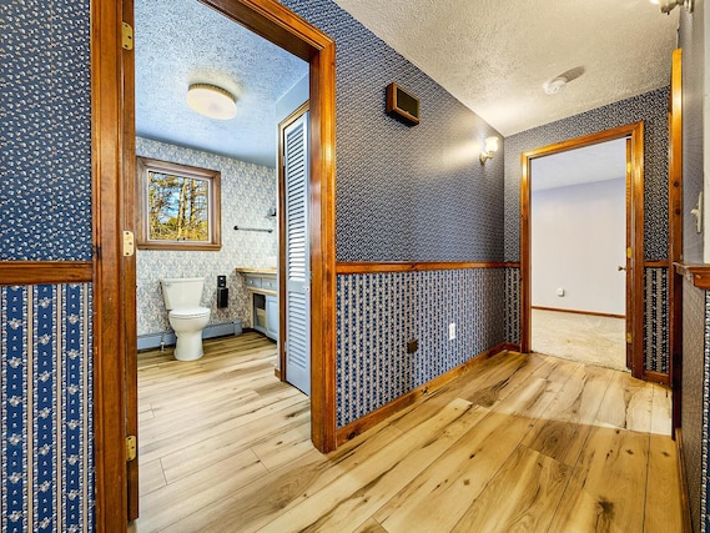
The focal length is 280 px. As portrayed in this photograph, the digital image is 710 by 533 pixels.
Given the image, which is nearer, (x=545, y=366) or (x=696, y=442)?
(x=696, y=442)

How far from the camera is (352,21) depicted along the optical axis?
60.3 inches

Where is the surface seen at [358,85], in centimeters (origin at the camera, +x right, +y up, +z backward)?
(2, 102, -157)

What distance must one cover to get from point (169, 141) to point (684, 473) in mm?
4609

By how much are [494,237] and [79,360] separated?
3085 mm

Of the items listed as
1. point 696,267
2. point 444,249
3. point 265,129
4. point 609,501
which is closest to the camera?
point 696,267

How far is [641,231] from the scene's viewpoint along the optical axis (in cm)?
223

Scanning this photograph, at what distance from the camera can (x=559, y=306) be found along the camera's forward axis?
17.0ft

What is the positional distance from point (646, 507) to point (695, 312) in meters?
0.78

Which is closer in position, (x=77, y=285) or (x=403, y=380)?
(x=77, y=285)

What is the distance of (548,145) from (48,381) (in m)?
3.67

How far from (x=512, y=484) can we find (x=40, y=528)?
1587mm

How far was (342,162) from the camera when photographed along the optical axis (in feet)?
4.89

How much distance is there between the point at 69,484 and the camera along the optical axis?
82cm

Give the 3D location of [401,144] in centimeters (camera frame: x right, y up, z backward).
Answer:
(30, 80, -182)

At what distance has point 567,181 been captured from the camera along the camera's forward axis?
471cm

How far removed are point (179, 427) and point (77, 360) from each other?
3.44 feet

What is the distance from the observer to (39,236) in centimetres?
78

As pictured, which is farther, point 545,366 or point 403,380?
point 545,366

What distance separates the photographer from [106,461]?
863 millimetres

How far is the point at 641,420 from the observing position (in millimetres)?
1630

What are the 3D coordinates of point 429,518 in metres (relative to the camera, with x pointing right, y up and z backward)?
(0.28, -0.92, -1.02)

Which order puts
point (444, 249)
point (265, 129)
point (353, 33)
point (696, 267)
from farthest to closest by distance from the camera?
point (265, 129)
point (444, 249)
point (353, 33)
point (696, 267)
